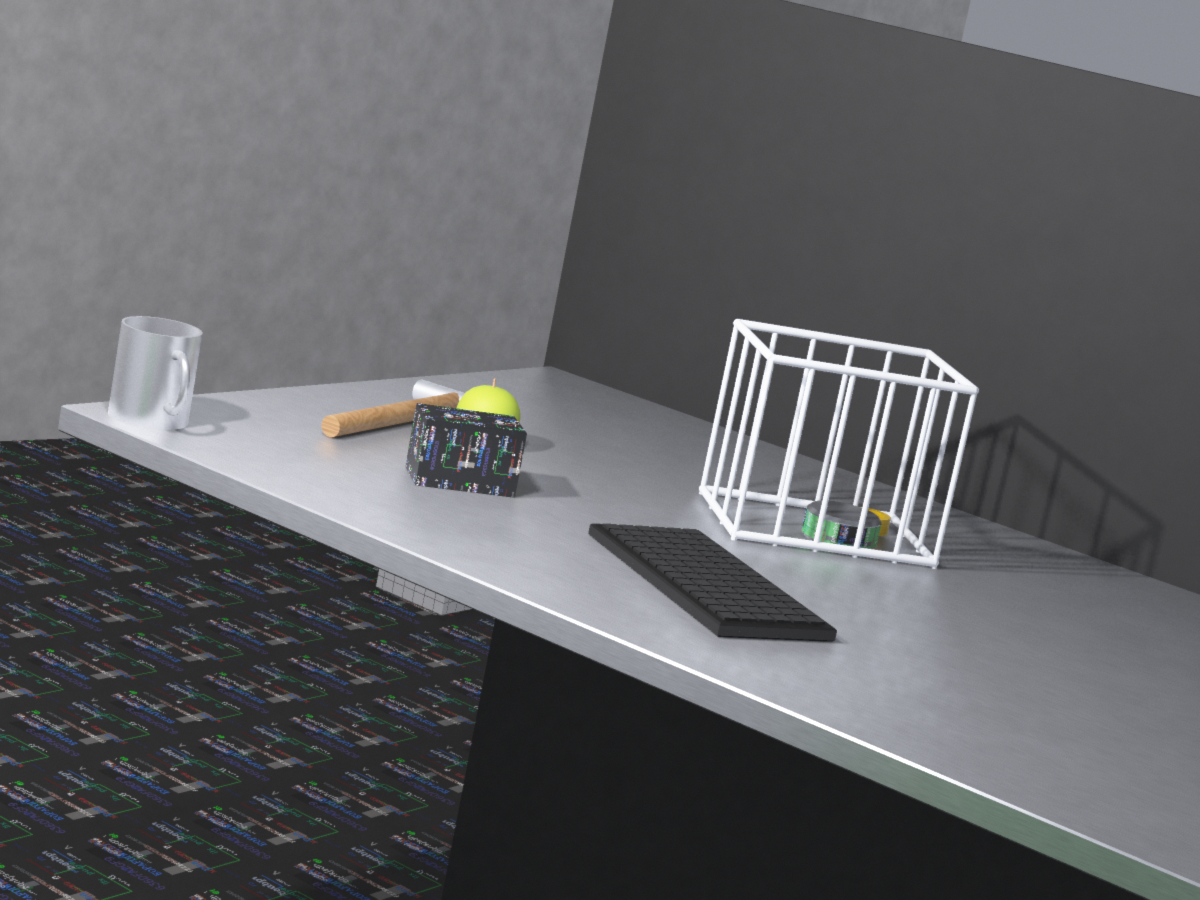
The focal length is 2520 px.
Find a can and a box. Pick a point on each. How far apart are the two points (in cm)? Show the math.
Can: pixel (841, 524), depth ≈ 275.9 cm
Box: pixel (465, 450), depth ≈ 269.1 cm
Difference in the image plane ≈ 41.6 cm
Depth difference = 275.9 - 269.1 = 6.8 cm
Total distance = √(difference in the image plane² + depth difference²) = √(41.6² + 6.8²) = 42.2 cm
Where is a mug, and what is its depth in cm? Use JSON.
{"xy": [154, 372], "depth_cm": 269.1}
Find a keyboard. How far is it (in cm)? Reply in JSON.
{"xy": [711, 583], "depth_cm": 248.3}
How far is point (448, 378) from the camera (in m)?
3.23
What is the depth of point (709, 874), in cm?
332.9
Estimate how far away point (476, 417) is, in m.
2.72
